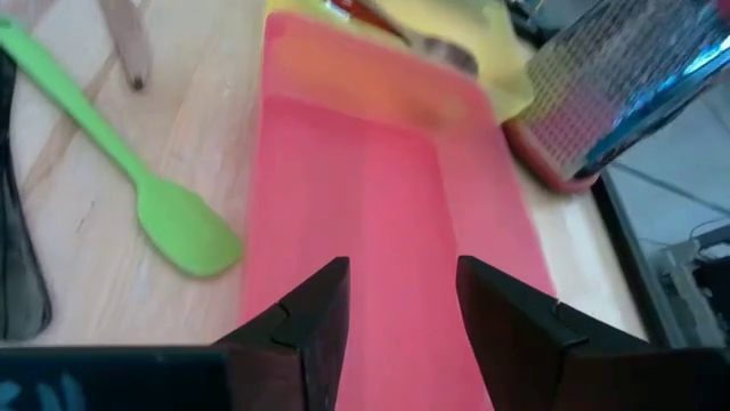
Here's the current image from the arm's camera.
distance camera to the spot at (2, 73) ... 216 millimetres
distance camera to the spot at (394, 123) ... 348 millimetres
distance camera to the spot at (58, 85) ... 224 millimetres
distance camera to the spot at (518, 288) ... 82 millimetres
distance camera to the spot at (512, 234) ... 262 millimetres
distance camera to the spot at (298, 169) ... 276 millimetres
